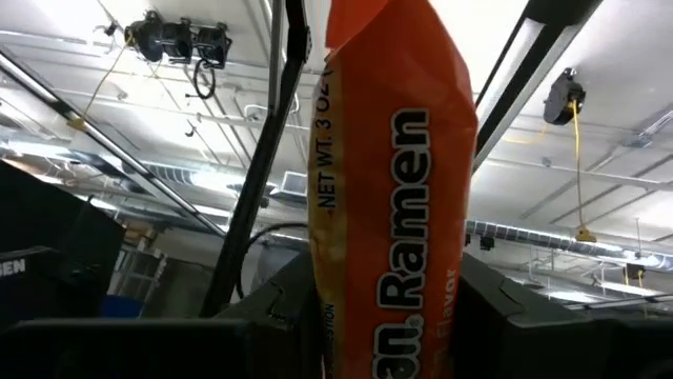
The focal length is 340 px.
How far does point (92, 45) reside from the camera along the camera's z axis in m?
2.757

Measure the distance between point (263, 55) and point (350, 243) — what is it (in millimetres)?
2847

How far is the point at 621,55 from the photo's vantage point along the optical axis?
208.7cm

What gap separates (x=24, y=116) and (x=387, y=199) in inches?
196.05

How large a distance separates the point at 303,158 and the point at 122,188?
256.7cm

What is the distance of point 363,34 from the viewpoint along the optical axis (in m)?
0.065

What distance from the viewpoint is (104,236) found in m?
2.504

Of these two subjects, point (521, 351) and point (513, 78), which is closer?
point (521, 351)

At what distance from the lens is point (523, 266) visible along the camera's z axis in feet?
15.677

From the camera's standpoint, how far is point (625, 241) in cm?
392.5

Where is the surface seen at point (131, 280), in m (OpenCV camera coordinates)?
(-2.795, 1.210, 4.578)

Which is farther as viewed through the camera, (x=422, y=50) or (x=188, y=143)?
(x=188, y=143)

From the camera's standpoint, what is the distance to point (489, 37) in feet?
6.709

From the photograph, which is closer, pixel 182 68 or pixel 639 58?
pixel 639 58

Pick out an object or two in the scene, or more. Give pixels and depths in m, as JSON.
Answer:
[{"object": "wrapper", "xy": [389, 211], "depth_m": 0.068}]

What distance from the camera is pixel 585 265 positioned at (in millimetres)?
4552

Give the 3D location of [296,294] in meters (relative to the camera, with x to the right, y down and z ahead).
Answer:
(-0.008, 0.020, 0.067)

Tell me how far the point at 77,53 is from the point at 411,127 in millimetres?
3756
